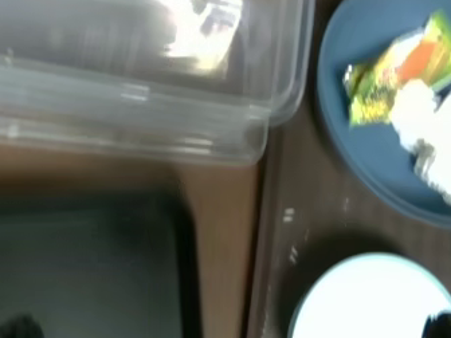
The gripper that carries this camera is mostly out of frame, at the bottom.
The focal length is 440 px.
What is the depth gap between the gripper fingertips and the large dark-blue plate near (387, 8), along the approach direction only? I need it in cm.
The forward offset of the large dark-blue plate near (387, 8) from the gripper's fingertips along the gripper's axis is 30.6 cm.
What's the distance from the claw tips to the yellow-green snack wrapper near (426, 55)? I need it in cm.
The yellow-green snack wrapper near (426, 55) sits 34.0 cm from the gripper's fingertips.
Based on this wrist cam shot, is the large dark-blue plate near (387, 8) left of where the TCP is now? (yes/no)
No
